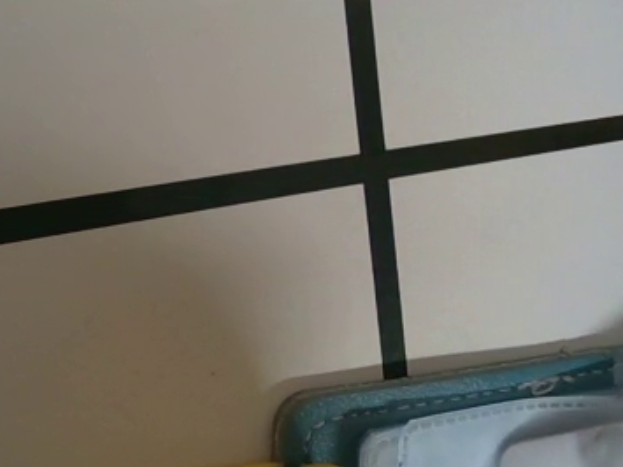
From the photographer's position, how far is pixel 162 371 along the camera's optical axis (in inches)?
3.37

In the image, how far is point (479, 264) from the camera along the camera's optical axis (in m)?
0.10

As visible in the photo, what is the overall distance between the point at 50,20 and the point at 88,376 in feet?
0.14

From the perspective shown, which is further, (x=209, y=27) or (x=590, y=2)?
(x=590, y=2)

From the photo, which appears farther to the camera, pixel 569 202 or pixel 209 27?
pixel 569 202

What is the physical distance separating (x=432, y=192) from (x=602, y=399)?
4.1 cm

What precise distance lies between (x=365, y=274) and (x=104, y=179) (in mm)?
37

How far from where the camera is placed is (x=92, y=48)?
0.08 metres

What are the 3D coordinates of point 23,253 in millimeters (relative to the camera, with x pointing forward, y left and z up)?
(78, 33, -2)

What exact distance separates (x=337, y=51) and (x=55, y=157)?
0.04 metres

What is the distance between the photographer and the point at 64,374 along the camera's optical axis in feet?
0.27

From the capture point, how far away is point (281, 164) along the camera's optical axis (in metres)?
0.09

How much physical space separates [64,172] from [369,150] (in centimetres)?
4.0

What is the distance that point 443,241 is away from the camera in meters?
0.10

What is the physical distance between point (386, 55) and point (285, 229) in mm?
27

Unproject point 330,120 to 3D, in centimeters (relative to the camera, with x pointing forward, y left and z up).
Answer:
(9.2, -0.2, 1.5)

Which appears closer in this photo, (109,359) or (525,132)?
(109,359)

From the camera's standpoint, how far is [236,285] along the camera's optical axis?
8.9cm

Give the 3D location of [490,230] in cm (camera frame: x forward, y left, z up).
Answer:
(10.4, -2.6, 0.0)

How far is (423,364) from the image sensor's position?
102 mm

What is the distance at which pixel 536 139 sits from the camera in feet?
0.35
